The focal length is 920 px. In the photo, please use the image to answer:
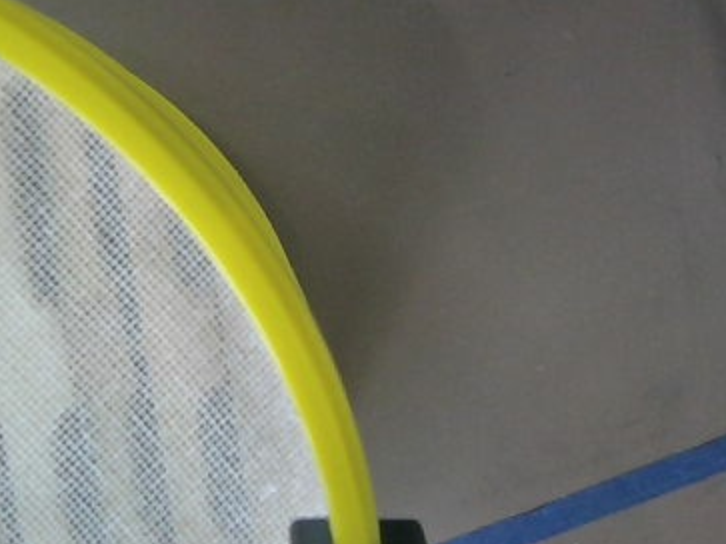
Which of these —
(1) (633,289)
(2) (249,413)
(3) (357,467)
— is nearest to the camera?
(3) (357,467)

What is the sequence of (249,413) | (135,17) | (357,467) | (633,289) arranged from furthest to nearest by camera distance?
(633,289), (135,17), (249,413), (357,467)

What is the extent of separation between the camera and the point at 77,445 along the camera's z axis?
0.157 meters

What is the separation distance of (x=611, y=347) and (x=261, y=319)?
0.158 meters

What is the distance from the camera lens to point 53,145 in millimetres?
144

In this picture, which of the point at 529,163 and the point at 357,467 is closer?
the point at 357,467

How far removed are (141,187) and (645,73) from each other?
0.520ft

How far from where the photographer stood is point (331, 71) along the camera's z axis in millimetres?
245

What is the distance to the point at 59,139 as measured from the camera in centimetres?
14.4

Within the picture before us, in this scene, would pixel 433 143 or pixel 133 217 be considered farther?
pixel 433 143

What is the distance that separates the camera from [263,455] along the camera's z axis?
0.154m

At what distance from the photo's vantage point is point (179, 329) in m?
0.152

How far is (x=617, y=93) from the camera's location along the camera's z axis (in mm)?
252

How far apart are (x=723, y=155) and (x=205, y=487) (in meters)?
0.173

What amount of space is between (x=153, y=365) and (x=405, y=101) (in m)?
0.122

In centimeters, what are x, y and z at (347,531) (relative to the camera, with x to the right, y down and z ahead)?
(-0.2, 3.7, 13.3)

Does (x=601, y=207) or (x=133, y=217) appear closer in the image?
(x=133, y=217)

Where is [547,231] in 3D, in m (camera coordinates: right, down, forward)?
(0.050, -0.011, 0.256)

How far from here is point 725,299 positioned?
263 millimetres

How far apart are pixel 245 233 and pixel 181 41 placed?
0.131m

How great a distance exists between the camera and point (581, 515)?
0.881 ft

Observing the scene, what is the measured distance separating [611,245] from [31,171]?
165mm

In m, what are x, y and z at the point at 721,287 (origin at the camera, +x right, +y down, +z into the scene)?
(0.098, 0.004, 0.262)
